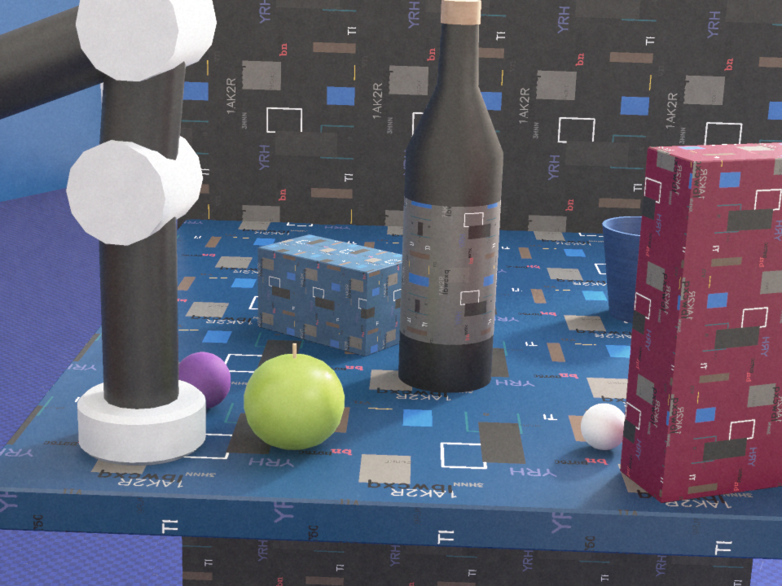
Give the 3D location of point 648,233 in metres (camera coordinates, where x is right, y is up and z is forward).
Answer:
(0.165, 0.038, 0.826)

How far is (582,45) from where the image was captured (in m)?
1.513

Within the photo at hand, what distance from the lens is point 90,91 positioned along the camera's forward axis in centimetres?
522.9

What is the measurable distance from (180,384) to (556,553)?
89.9 cm

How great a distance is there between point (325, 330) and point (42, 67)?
1.273 feet

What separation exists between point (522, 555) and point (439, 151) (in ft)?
2.827

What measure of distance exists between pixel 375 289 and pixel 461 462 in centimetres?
24.3

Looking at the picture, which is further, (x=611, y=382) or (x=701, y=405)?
(x=611, y=382)

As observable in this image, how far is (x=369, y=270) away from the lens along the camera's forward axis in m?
1.084

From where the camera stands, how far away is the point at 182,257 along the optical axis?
1.401 meters

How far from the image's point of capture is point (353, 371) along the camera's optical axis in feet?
3.486

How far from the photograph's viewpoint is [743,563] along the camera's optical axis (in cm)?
169.0

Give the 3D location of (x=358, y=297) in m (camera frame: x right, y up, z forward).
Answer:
(-0.028, -0.004, 1.090)

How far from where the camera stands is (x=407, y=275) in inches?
39.96

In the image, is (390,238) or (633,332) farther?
(390,238)

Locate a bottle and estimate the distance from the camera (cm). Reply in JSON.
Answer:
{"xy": [451, 222], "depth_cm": 98.3}

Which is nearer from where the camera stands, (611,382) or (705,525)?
(705,525)

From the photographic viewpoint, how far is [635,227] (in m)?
1.259
